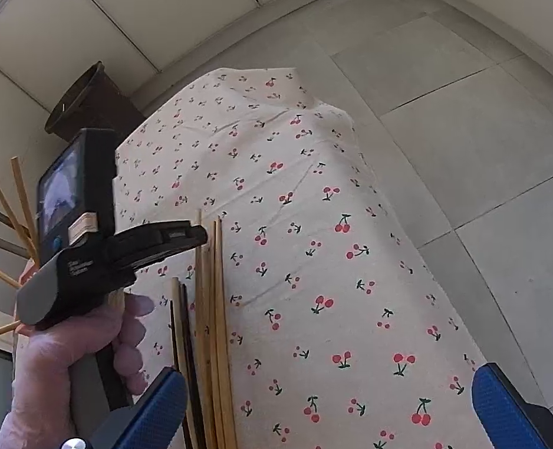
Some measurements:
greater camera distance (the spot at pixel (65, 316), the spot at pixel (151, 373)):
the spot at pixel (151, 373)
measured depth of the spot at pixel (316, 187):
32 centimetres
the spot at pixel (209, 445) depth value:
25 centimetres
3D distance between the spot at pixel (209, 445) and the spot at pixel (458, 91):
71 centimetres
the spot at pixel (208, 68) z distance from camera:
117 centimetres
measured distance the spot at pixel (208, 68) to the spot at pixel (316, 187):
103 centimetres
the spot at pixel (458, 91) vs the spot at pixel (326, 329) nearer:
the spot at pixel (326, 329)
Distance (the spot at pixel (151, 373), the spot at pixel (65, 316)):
15 centimetres
